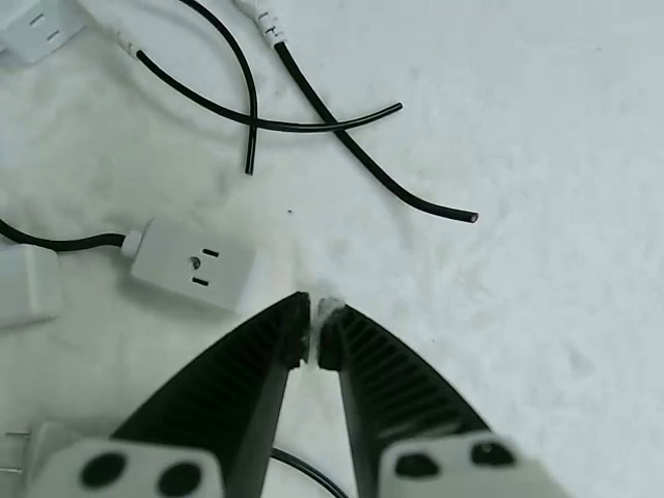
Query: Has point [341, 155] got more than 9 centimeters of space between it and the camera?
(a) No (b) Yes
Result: (b)
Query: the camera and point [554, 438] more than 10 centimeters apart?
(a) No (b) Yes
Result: (b)
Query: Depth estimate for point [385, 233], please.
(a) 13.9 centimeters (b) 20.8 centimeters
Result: (b)
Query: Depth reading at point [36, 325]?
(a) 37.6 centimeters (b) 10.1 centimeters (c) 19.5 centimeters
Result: (c)
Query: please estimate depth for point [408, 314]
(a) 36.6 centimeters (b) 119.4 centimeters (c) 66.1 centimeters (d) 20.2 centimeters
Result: (d)
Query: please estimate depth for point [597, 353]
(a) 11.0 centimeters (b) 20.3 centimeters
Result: (b)
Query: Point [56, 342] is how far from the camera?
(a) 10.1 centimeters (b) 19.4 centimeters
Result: (b)
